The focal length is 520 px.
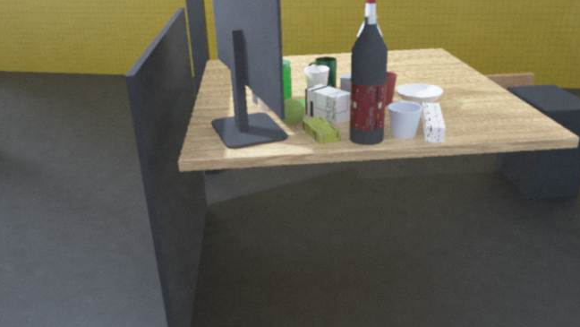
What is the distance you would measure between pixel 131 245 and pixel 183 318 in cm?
69.2

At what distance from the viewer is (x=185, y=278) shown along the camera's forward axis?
5.625ft

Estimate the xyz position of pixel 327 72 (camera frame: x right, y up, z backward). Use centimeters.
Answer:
(11.7, 28.8, -164.0)

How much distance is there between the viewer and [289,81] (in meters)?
1.642

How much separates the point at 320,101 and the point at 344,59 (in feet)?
2.353

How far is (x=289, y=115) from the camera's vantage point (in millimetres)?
1421

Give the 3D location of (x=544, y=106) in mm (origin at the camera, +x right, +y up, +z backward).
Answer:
(1134, 256, -2325)

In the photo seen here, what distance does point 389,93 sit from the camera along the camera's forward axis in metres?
1.563

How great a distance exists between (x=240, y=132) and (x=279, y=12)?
447mm

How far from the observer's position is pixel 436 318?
174.8 cm

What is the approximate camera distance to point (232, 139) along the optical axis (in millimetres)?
1354

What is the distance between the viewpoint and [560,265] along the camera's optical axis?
6.533 ft

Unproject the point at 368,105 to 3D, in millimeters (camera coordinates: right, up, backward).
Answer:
(191, 142, -1271)

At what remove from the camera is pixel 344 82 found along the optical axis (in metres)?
1.646

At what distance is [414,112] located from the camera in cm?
130.8

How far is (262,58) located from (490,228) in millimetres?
1510

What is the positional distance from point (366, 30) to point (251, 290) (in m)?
1.087
